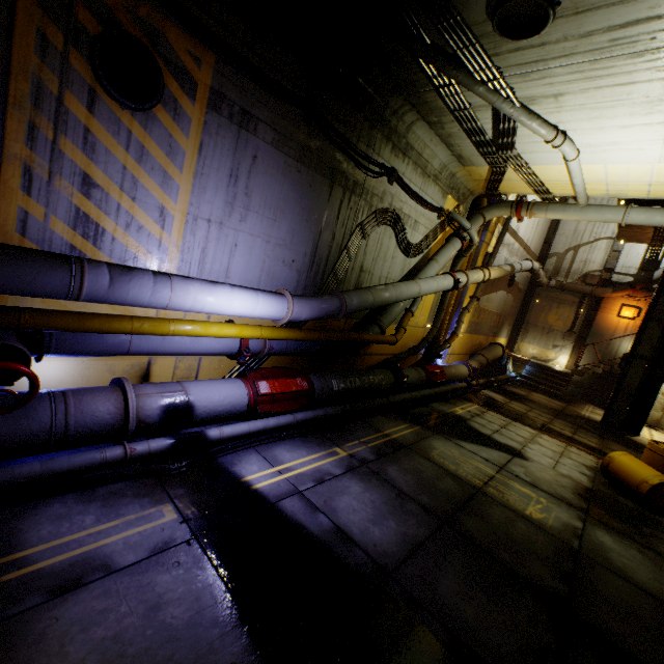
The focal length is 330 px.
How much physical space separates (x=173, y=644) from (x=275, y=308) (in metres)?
4.12

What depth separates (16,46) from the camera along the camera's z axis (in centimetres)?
354

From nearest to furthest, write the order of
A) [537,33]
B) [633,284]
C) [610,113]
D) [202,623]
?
[202,623] < [537,33] < [610,113] < [633,284]

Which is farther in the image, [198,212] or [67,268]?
[198,212]

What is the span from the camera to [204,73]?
192 inches

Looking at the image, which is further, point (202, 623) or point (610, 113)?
point (610, 113)

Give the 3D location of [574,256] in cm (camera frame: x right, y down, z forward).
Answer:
(1451, -451, 1989)

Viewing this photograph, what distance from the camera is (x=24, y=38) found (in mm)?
3566

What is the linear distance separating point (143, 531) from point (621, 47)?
8.74 meters

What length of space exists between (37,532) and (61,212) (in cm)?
363

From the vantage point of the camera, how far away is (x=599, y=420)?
14102 mm

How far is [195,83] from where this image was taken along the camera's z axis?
482cm

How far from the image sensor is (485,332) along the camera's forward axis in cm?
1795

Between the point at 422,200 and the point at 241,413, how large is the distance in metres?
7.89

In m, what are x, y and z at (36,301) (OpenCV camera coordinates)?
(-3.82, -0.40, 4.29)

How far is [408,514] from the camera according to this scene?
15.5ft

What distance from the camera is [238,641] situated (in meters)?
2.64

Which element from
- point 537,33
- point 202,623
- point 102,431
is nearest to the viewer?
point 202,623

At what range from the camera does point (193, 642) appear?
2.55 meters

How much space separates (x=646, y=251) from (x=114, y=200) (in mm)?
24024

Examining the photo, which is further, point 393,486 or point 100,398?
point 393,486

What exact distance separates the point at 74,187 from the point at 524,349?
2342 centimetres

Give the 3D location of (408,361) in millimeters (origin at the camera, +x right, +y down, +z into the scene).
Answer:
(2855, 1107, 12430)
